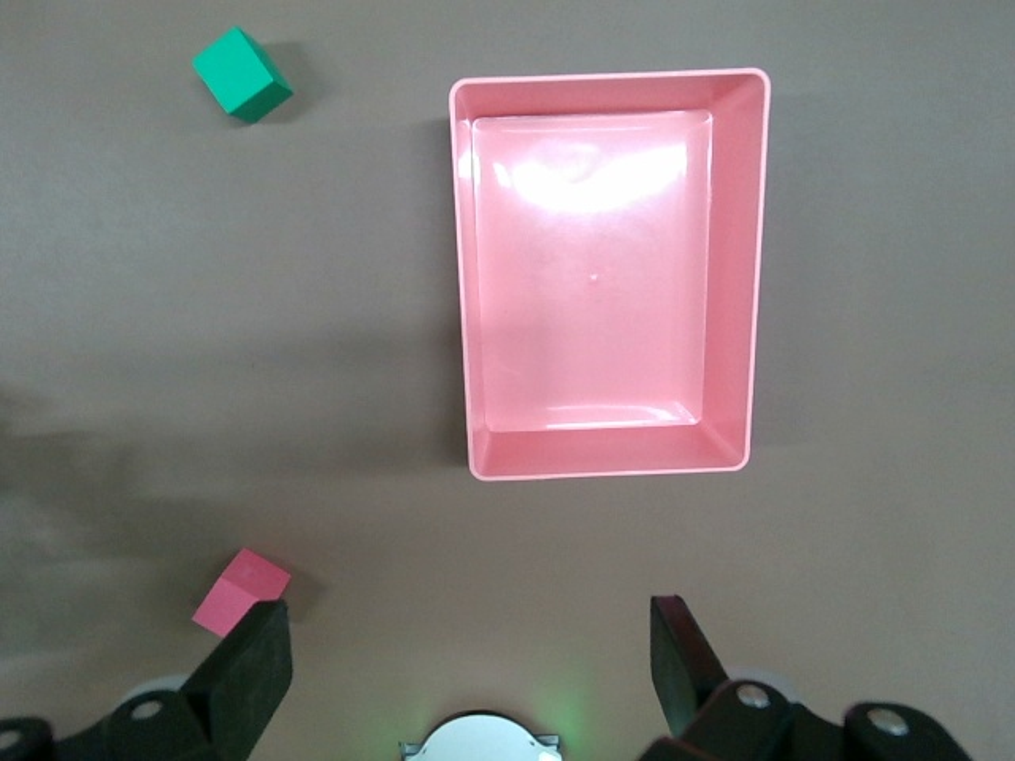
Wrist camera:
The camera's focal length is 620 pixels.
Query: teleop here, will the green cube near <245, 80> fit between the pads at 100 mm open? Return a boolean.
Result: True
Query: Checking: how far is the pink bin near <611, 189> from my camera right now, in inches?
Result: 22 in.
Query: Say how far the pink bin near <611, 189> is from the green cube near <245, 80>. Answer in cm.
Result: 32 cm.
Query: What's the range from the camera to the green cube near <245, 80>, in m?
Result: 0.49 m.
